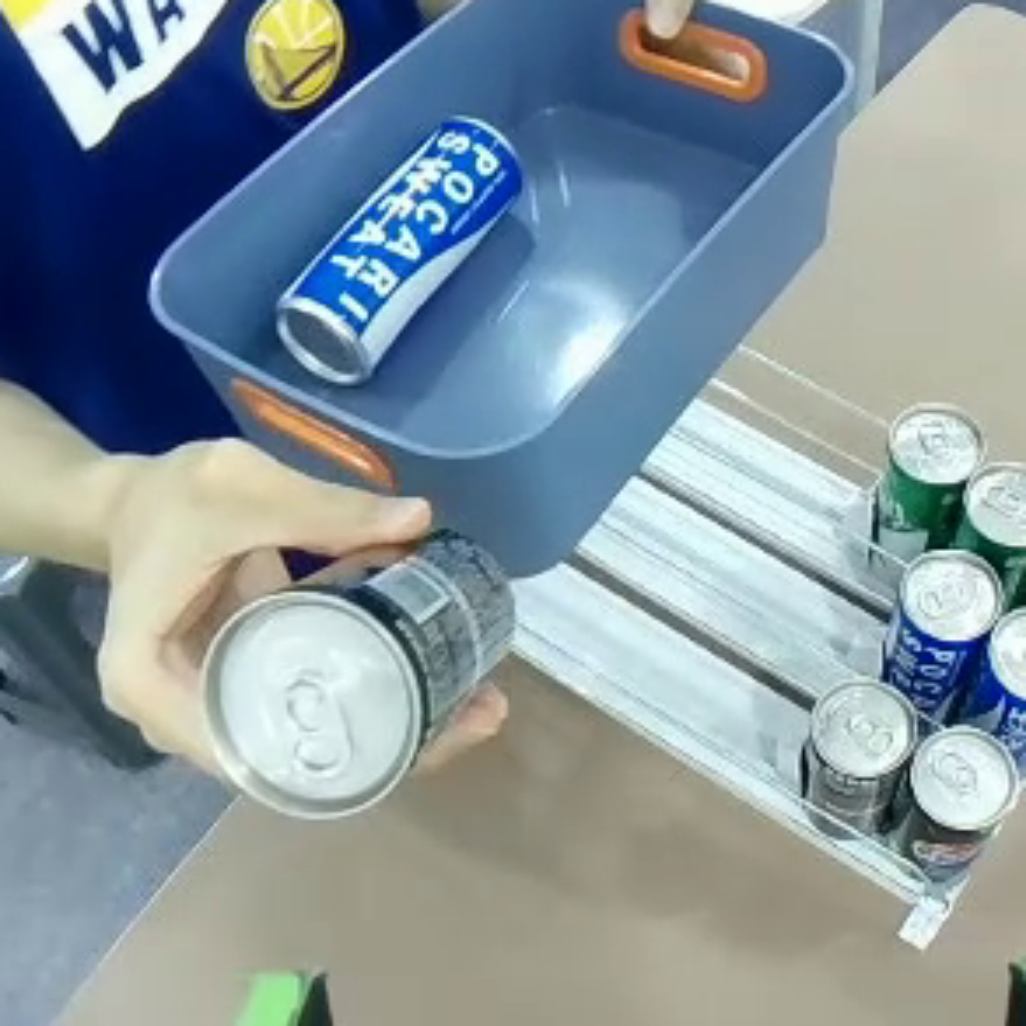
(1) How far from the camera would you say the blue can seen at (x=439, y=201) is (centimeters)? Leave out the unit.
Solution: 56.6
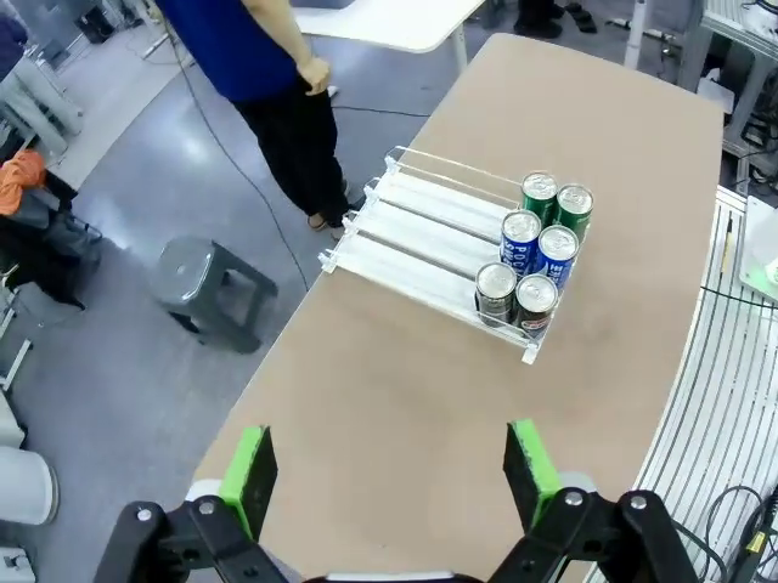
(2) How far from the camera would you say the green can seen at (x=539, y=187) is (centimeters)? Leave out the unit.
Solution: 56.8
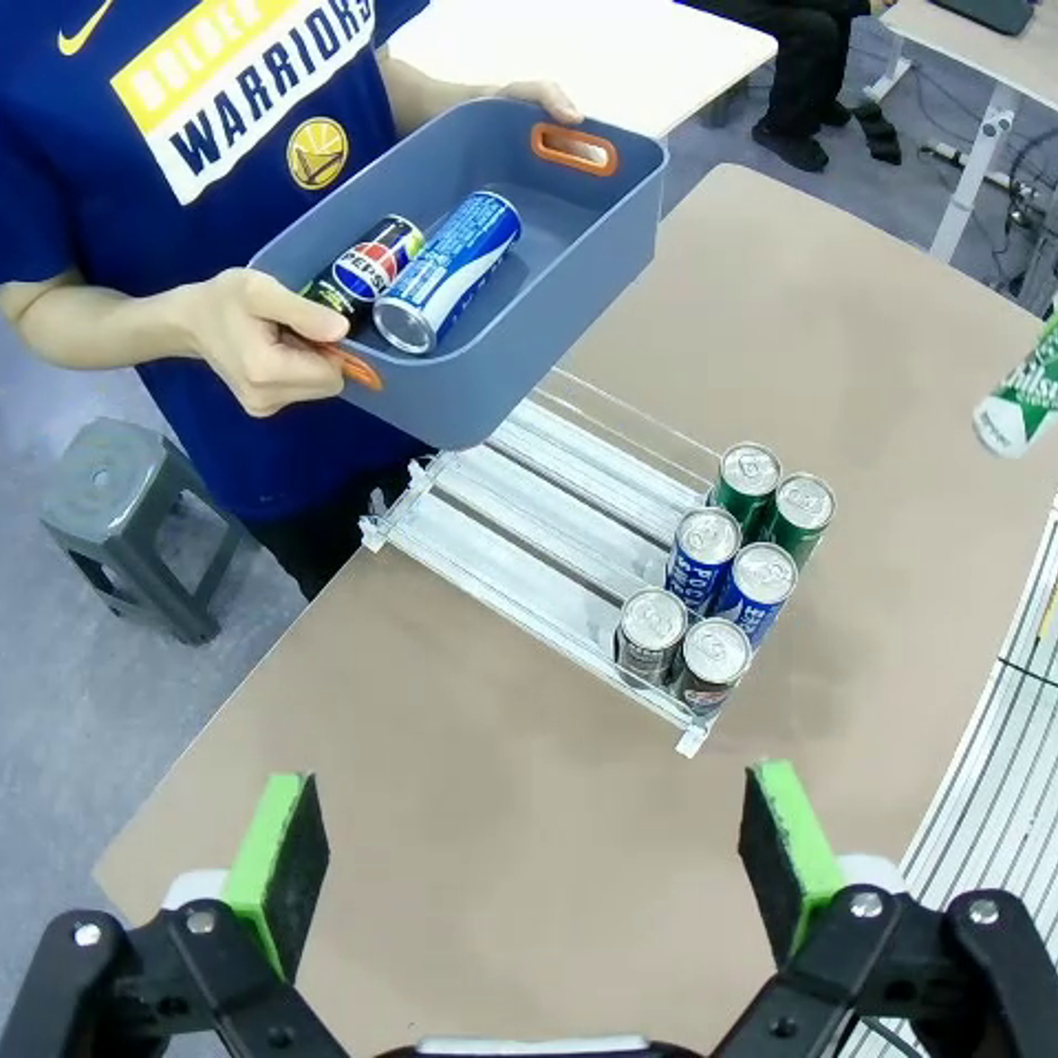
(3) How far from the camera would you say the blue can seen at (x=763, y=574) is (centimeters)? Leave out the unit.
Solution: 59.5
